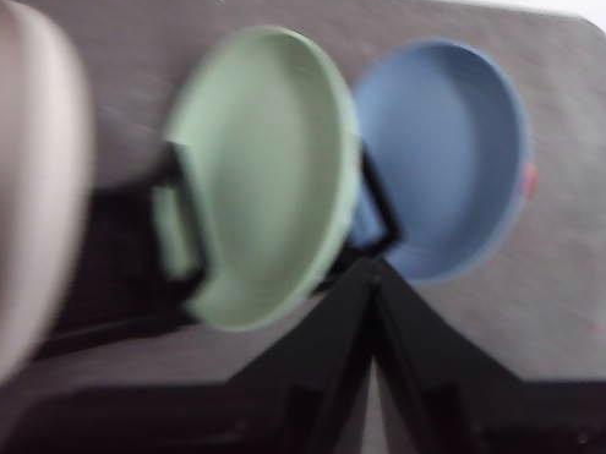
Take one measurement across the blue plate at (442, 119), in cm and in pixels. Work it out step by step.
Physical span ≈ 18.7 cm
Opposite edges: (425, 41), (471, 265)
Span in pixels = √((471 − 425)² + (265 − 41)²) = 229 px
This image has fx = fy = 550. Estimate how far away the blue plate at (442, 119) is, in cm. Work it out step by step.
Distance = focal length × physical span / span in pixels = 550 × 18.7 / 229 = 44.9 cm
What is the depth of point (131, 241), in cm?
41.5
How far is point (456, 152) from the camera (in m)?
0.473
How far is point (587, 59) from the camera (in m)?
0.972
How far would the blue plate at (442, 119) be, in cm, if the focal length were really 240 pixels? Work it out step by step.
Distance = focal length × physical span / span in pixels = 240 × 18.7 / 229 = 19.6 cm
